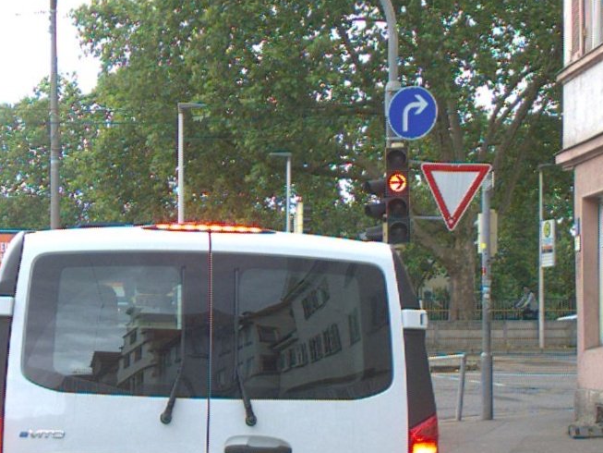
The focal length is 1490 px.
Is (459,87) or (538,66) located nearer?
(459,87)

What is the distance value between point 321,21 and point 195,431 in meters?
40.7

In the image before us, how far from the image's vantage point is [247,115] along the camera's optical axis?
42993 millimetres

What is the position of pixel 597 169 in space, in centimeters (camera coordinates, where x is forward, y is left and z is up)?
(1919, -365, 66)

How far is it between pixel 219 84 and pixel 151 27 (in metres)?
3.45

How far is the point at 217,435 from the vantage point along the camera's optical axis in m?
5.40

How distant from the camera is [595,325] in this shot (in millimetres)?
19587

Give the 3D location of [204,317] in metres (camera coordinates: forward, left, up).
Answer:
(5.49, 0.36, -0.32)

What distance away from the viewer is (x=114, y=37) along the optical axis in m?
45.1

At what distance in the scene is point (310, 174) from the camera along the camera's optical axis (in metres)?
49.5

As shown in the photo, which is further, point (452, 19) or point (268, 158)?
point (452, 19)

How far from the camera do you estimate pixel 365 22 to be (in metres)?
53.1

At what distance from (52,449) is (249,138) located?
3671 cm

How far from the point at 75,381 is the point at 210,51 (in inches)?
1508

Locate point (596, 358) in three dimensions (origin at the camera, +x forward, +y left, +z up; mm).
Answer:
(19124, -3656, -1575)

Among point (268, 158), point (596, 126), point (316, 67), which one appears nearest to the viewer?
point (596, 126)

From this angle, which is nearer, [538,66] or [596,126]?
[596,126]

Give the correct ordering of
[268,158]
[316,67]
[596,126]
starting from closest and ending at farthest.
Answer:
[596,126]
[268,158]
[316,67]

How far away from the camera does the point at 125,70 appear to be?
1726 inches

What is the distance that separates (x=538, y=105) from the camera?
1982 inches

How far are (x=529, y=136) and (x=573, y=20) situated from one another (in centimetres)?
3117

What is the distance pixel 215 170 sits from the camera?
5012cm

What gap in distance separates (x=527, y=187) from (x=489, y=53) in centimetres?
627
